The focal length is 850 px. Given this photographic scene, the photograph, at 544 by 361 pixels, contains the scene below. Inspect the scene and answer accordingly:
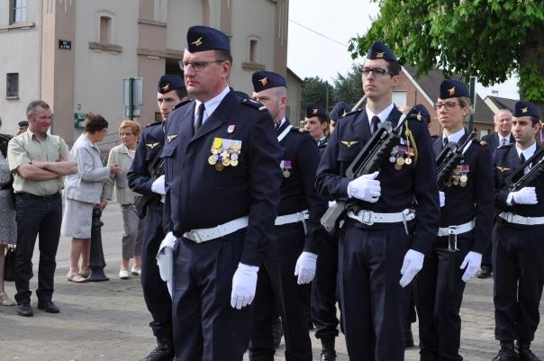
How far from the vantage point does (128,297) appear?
372 inches

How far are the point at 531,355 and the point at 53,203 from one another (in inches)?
190

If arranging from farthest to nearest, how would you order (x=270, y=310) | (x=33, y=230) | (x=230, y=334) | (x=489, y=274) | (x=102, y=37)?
1. (x=102, y=37)
2. (x=489, y=274)
3. (x=33, y=230)
4. (x=270, y=310)
5. (x=230, y=334)

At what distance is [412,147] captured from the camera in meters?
4.96

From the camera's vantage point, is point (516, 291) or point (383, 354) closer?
point (383, 354)

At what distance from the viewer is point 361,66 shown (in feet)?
17.8

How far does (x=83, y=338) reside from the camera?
7426 millimetres

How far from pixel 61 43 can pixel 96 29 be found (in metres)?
1.57

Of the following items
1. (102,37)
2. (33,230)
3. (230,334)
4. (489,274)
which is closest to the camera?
(230,334)

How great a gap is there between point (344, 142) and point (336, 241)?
1.24 meters

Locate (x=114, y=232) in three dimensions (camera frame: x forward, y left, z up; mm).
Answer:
(15554, 2842, -949)

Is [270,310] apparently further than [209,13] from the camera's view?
No

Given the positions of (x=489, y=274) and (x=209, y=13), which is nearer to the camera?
(x=489, y=274)

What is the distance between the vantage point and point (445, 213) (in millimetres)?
5825

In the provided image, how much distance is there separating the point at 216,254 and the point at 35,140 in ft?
15.9

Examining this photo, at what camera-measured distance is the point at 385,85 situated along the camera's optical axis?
5114 mm

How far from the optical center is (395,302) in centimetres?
490

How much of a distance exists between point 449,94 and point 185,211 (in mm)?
2386

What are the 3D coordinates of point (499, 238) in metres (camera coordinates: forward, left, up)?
(6.67, -1.79, -0.45)

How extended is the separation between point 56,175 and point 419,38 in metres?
13.9

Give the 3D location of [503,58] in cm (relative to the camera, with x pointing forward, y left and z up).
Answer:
(2040, -556, 293)

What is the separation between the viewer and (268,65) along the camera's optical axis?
120ft

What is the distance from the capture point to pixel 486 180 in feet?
19.1
